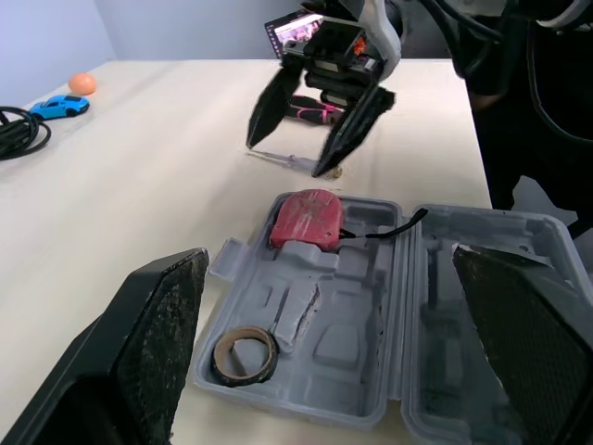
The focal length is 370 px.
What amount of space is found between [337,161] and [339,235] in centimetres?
8.4

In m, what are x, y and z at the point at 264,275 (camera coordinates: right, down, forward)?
(-0.026, 0.040, 0.286)

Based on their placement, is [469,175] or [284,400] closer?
[284,400]

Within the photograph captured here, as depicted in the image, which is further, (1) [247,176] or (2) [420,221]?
(1) [247,176]

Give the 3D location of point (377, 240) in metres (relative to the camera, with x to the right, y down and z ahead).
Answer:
(0.066, 0.013, 0.302)

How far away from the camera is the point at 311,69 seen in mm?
255

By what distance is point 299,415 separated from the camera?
20.8 centimetres

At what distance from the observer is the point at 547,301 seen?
0.215ft

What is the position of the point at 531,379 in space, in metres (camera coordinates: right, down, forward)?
(0.045, 0.030, 0.070)

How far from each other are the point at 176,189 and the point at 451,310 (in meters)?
0.313

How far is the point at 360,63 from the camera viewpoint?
0.239 metres

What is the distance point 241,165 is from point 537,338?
40.2 cm

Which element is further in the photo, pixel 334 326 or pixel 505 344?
pixel 334 326

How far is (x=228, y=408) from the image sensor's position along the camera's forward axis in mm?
217

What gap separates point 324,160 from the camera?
0.236 meters

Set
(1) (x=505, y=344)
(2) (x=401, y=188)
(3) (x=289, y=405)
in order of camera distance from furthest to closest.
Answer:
(2) (x=401, y=188)
(3) (x=289, y=405)
(1) (x=505, y=344)

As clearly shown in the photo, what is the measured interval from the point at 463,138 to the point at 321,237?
0.839 ft

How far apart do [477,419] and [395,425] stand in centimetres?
4.4

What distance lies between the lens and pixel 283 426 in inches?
8.13

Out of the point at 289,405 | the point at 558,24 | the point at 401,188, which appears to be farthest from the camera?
the point at 401,188

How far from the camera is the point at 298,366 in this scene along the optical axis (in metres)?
0.224

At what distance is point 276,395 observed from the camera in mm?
215
